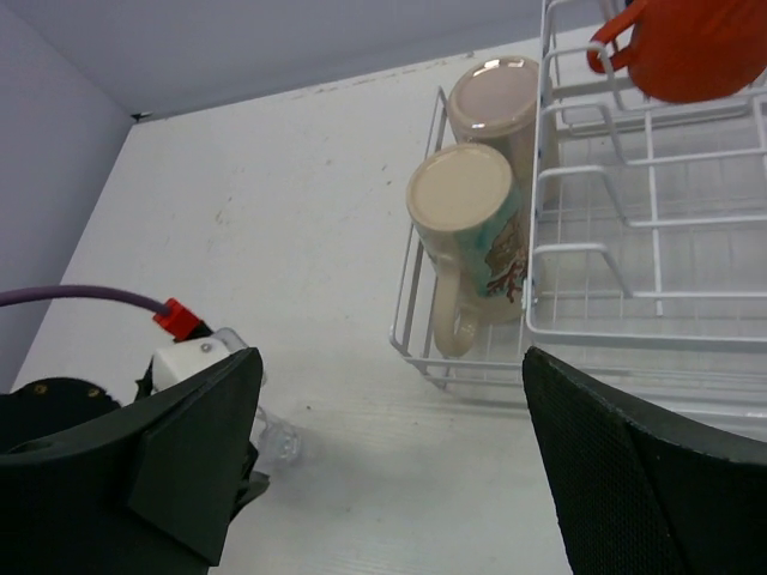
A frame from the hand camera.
If a robot mixed up left and right and fetched what it thought was the right one of the orange cup and the beige mug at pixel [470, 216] in this image, which would it bring, the beige mug or the orange cup? -> the beige mug
If the orange cup were exchanged with the beige mug, would the orange cup have to travel leftward in the camera's view? -> yes
If this photo were flipped top to bottom, which half would the part of the rack at pixel [664, 252] appear in, left or right? -> right
Does a leftward nudge carry the rack at pixel [664, 252] away from the centre or toward the centre of the image? -> toward the centre
